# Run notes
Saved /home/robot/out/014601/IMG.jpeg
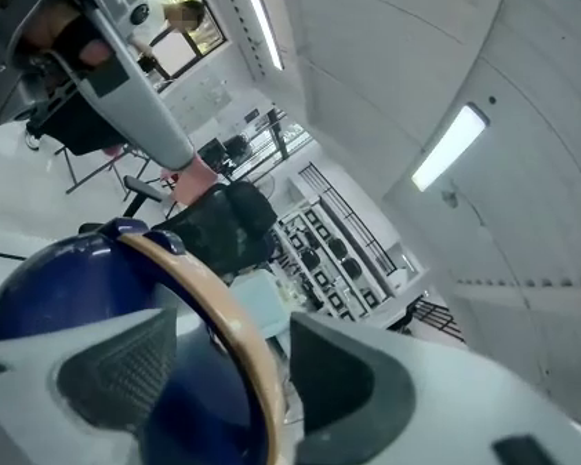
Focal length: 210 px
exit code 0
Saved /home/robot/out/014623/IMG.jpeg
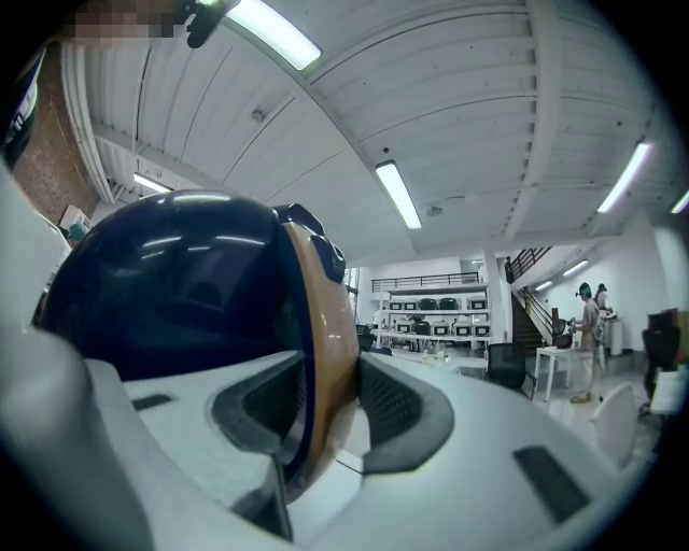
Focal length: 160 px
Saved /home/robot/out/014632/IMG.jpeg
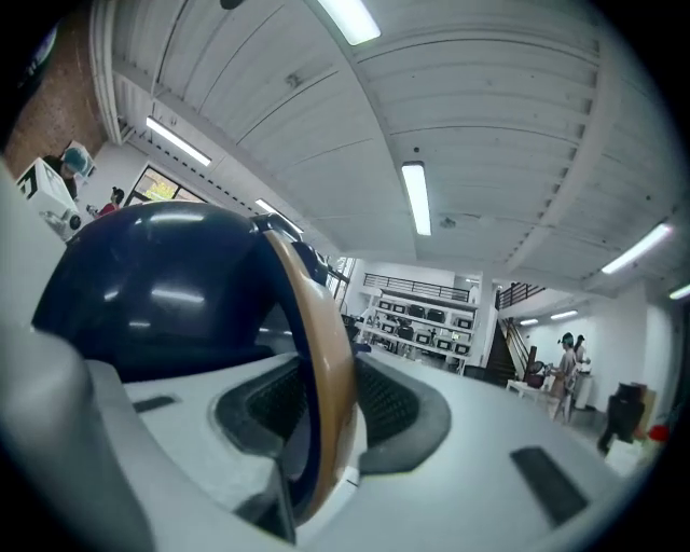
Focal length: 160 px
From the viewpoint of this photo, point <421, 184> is 1.35 metres away.
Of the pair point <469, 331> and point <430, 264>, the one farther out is point <430, 264>.
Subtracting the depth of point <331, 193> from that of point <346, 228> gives 0.88 metres.
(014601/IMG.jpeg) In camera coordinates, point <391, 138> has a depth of 2.38 metres.
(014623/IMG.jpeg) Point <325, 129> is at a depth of 1.27 metres.
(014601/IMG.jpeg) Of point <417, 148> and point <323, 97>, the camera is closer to point <417, 148>.
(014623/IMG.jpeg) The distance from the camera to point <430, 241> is 3.00 metres.
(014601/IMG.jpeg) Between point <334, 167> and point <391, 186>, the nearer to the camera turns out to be point <391, 186>.
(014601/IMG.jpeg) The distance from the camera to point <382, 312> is 3.08 metres.
